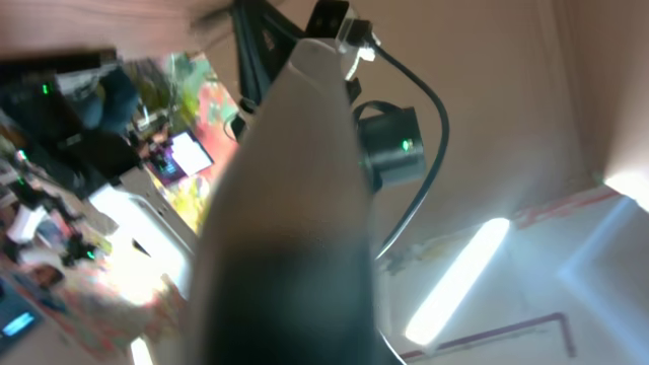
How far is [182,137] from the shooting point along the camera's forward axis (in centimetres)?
225.4

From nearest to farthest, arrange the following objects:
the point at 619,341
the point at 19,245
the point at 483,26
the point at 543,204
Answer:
the point at 483,26 < the point at 543,204 < the point at 19,245 < the point at 619,341

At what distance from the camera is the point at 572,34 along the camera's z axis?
70.7 cm

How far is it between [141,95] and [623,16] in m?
2.353

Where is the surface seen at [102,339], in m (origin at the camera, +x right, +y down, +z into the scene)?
(-2.065, 1.448, 3.023)

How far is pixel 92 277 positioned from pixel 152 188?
3.125 meters

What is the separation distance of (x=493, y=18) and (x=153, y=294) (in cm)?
323.0

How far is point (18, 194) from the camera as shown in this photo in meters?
1.268

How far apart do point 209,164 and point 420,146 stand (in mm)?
2237

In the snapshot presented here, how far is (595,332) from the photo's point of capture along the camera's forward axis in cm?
227.6

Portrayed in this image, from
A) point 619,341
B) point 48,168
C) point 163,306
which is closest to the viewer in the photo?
point 48,168

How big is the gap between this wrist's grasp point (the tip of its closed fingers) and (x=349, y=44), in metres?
0.249

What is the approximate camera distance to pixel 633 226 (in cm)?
231.8

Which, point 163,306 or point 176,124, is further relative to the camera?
point 163,306

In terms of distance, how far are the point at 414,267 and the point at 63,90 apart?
8.705 ft

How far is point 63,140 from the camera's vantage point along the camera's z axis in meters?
0.387

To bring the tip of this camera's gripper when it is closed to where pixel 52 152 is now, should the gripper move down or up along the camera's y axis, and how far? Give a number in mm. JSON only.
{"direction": "up", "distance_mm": 70}

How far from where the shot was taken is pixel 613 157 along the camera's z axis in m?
0.760

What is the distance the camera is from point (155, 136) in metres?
2.178

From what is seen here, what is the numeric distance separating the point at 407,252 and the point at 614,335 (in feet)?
4.843

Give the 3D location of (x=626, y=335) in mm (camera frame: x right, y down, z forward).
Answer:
(2059, 1036, 2227)

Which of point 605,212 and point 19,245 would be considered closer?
point 19,245

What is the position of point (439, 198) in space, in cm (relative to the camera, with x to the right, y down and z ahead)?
(33.0, 4.2, 94.4)

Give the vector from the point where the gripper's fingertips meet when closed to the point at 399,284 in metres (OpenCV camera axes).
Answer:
(0.619, 0.808, 2.644)

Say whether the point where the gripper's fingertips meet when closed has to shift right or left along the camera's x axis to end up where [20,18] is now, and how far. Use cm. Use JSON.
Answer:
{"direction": "left", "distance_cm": 26.7}

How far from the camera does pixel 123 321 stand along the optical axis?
9.901 feet

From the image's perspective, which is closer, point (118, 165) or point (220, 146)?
point (118, 165)
